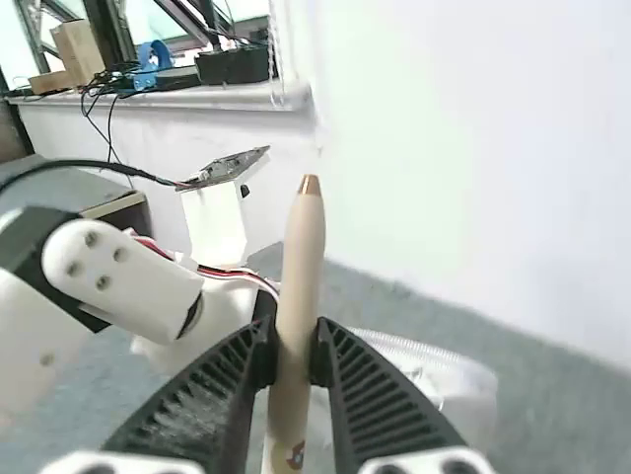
**Question:** Tell me the distance between the camera and the beige pen @ column 298, row 267. Give it in m.
**Answer:** Roughly 0.119 metres.

**Question:** What depth would a depth sensor at the camera report for point column 200, row 128 in m?
**Answer:** Roughly 0.812 metres.

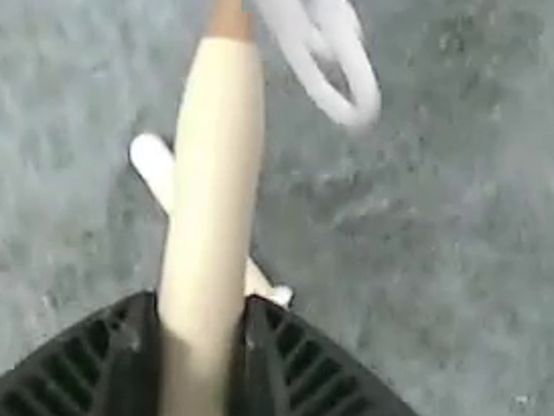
**Question:** Tell me the distance between the camera and the beige pencil @ column 205, row 177. Give it in m.
**Answer:** Roughly 0.124 metres.

**Question:** What depth would a depth sensor at the camera report for point column 218, row 187 in m?
**Answer:** Roughly 0.124 metres.

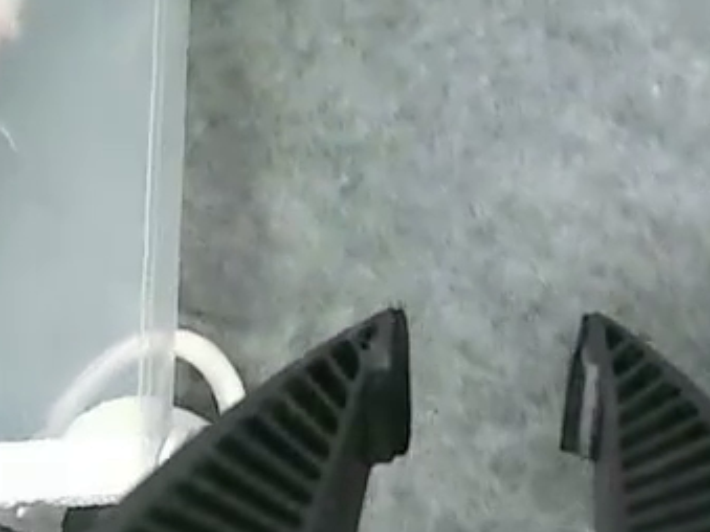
**Question:** Tell me the distance between the camera and point column 277, row 101. Give it in m.
**Answer:** Roughly 0.230 metres.

**Question:** What depth would a depth sensor at the camera report for point column 371, row 526 in m?
**Answer:** Roughly 0.204 metres.

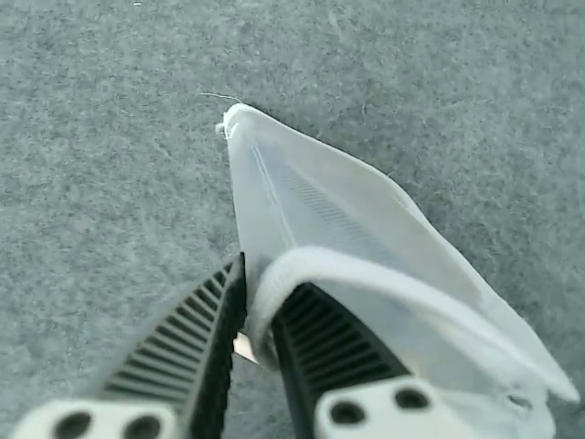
**Question:** Tell me the distance between the camera and point column 205, row 292. Give it in m.
**Answer:** Roughly 0.110 metres.

**Question:** What depth would a depth sensor at the camera report for point column 95, row 51 in m?
**Answer:** Roughly 0.274 metres.

